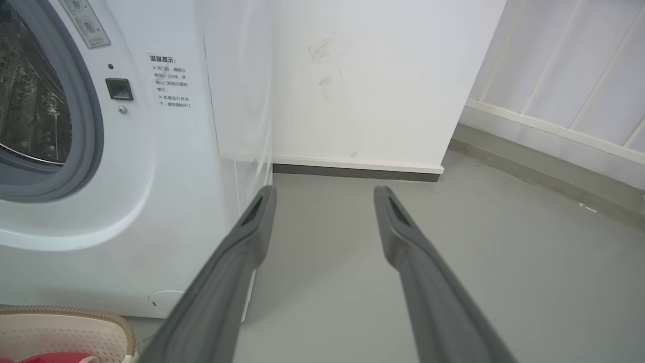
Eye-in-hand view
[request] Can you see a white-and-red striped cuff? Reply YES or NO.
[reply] NO
[request] Can you see the white wall? Reply YES or NO.
[reply] YES
